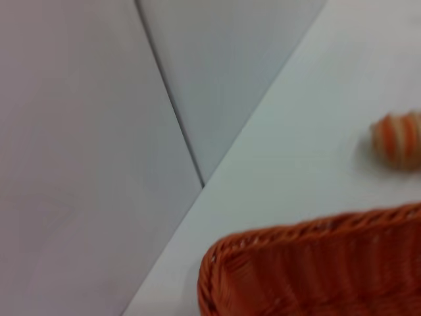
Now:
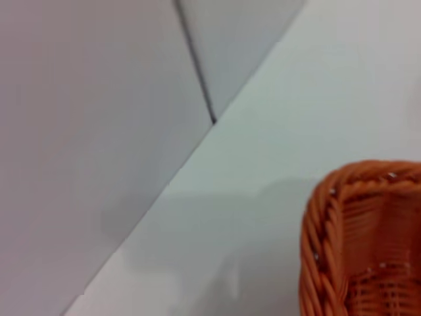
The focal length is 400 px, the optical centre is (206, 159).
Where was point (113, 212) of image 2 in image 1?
[139, 249]
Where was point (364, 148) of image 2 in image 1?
[311, 201]
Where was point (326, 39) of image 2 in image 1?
[282, 130]
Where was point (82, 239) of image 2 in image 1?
[120, 266]
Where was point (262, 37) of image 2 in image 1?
[238, 130]
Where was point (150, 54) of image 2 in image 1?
[168, 140]
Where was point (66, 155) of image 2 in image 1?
[118, 201]
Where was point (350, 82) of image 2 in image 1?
[300, 158]
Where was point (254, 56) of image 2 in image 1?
[233, 142]
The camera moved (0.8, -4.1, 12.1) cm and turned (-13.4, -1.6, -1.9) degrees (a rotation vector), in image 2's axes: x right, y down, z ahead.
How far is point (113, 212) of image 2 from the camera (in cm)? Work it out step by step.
Match in image 1: (139, 249)
Lens distortion: small
With the camera's turn undone = (139, 249) rotated by (13.4, 1.6, 1.9) degrees = (151, 152)
Parallax in y = 152 - 212 = -60 px
Pixels from centre = 152 - 159 = -7 px
Depth = (focal length × move down - pixels from centre × move ahead) / parallax = (400 × (-4.1) - (-7) × 12.1) / (-60) = (-1640 - (-84.7)) / (-60) = -1555.3 / (-60) = 25.9 cm
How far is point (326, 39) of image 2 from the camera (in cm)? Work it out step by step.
Match in image 1: (282, 130)
Lens distortion: small
With the camera's turn undone = (282, 130) rotated by (13.4, 1.6, 1.9) degrees = (300, 35)
Parallax in x = 300 - 326 = -26 px
Pixels from centre = 300 - 206 = 94 px
Depth = (focal length × move right - pixels from centre × move ahead) / parallax = (400 × 0.8 - 94 × 12.1) / (-26) = (320 - 1137.4) / (-26) = -817.4 / (-26) = 31.4 cm
